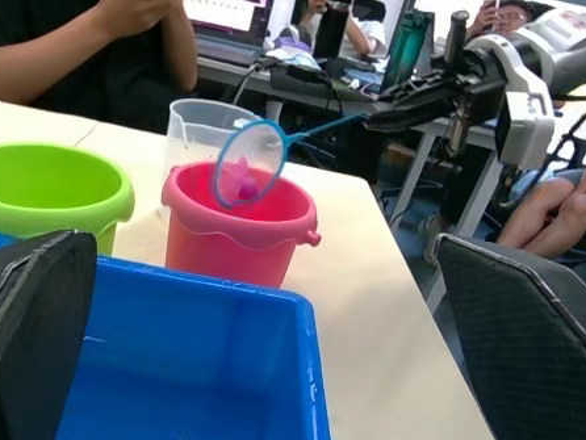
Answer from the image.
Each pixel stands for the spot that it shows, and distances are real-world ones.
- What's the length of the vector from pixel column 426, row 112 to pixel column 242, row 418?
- 27.5 cm.
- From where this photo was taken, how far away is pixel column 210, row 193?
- 42.6 cm.
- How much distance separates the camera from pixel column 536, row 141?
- 37.9 cm.
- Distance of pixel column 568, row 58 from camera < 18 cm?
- No.
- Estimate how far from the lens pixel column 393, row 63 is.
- 146.1 cm.
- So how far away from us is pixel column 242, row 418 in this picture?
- 29.2 cm.
